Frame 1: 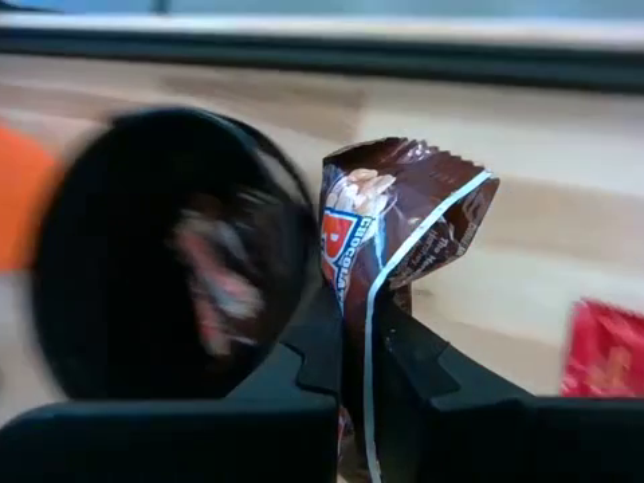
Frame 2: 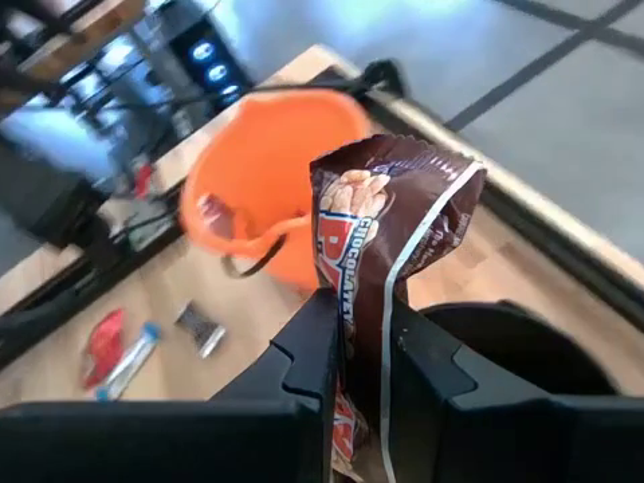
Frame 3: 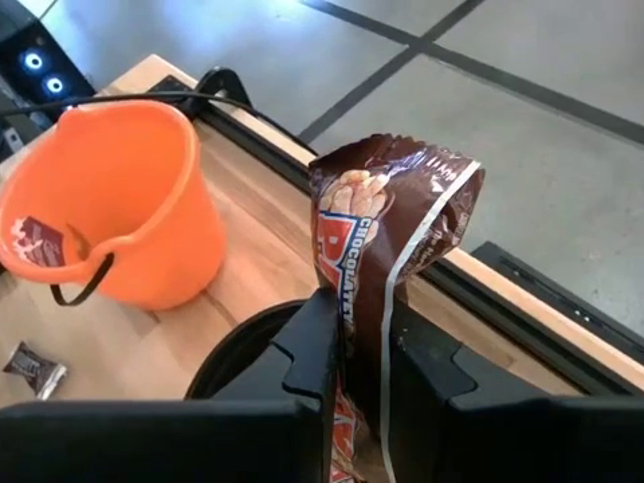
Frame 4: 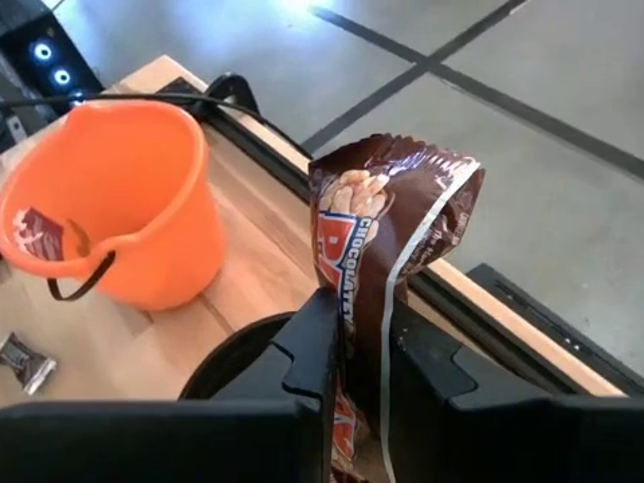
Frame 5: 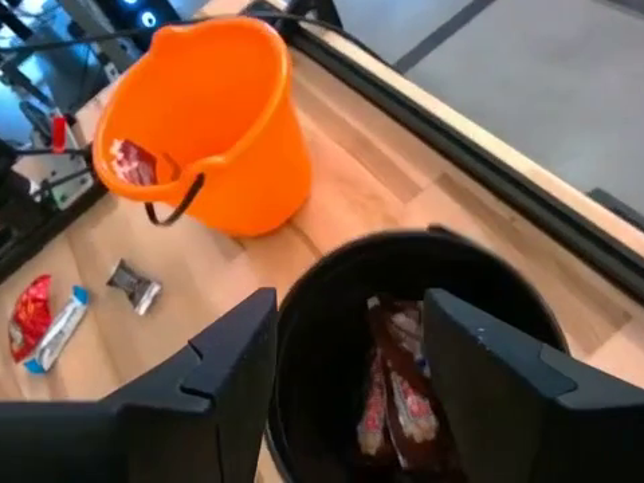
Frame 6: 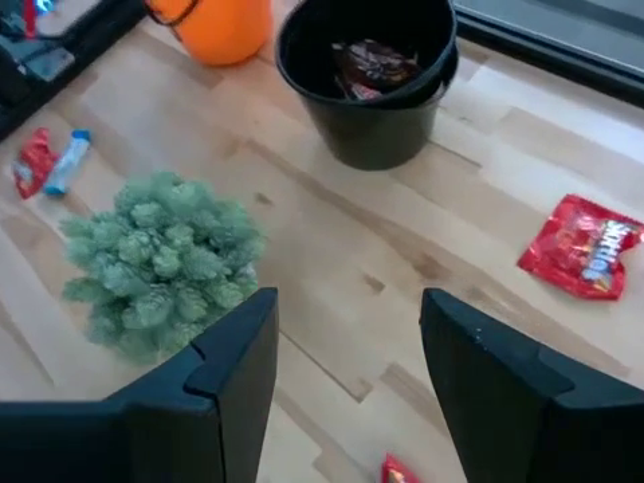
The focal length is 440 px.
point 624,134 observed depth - 38.1 cm
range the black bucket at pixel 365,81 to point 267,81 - 15.2 cm
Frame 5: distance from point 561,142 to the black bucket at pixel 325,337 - 122.1 cm
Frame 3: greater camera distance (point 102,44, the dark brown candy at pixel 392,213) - Point 102,44
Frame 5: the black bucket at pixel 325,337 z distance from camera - 26.9 cm
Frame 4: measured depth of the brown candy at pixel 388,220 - 9.2 cm
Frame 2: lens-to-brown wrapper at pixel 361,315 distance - 9.2 cm
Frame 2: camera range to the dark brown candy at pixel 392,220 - 9.3 cm
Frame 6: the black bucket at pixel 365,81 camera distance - 40.2 cm
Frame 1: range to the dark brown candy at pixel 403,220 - 9.0 cm
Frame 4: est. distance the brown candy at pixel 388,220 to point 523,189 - 146.8 cm
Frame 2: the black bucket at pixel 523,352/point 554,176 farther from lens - Point 554,176
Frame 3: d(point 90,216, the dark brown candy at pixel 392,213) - 38.8 cm
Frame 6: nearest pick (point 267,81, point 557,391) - Point 557,391
